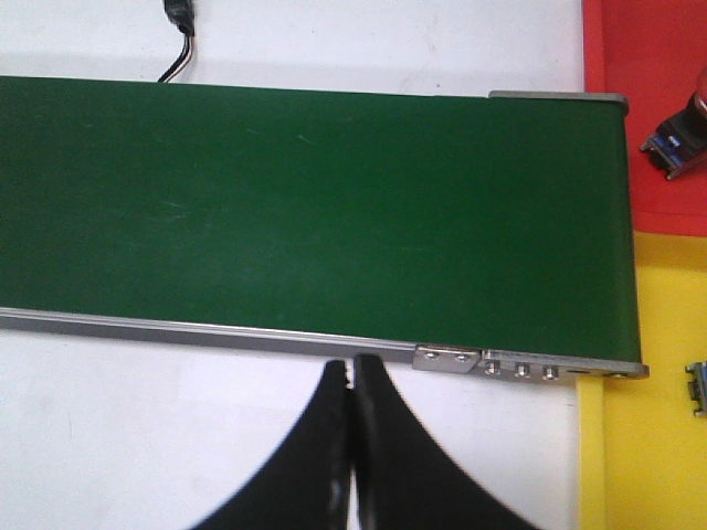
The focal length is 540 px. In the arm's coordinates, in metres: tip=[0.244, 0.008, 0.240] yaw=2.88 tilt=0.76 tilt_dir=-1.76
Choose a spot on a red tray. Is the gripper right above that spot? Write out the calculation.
Red tray: pixel (646, 44)
Going straight down, the gripper lands at: (388, 447)
Gap right in the image ≈ 0.206 m
Gap up in the image ≈ 0.284 m
Image right, in the arm's axes = (cos(yaw), sin(yaw)) = (cos(2.88), sin(2.88)) = (-0.966, 0.259)
Image up, in the arm's axes = (-sin(yaw), cos(yaw)) = (-0.259, -0.966)
Move = gap right × image right + gap up × image up = 0.206 × (-0.966, 0.259) + 0.284 × (-0.259, -0.966) = (-0.273, -0.221) m
New position = tip + move = (0.244, 0.008) + (-0.273, -0.221) = (-0.029, -0.213) m
Distance to move = √((-0.273)² + (-0.221)²) = 0.351 m
Lined up (within 0.02 m)? 0.351 ≥ 0.02, so no
